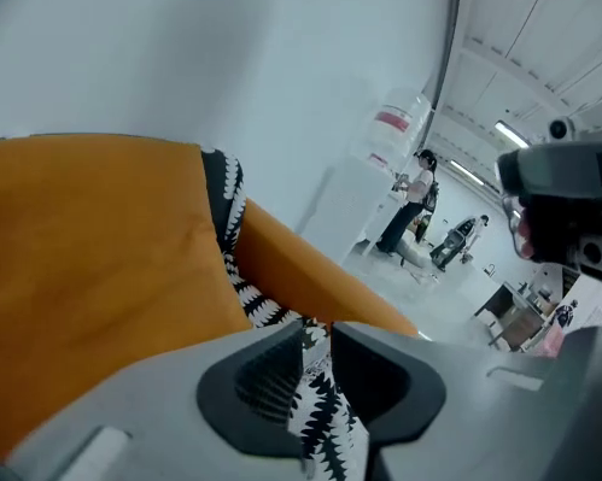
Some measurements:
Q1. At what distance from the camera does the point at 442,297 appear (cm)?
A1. 215.2 cm.

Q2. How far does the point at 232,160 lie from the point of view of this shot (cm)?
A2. 44.7 cm.

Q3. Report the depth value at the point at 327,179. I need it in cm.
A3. 104.0 cm.

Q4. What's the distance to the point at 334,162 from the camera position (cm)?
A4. 98.6 cm.

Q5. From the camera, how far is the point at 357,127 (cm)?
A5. 91.4 cm.

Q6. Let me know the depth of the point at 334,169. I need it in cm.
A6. 103.5 cm.

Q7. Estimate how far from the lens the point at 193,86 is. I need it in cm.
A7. 28.1 cm.

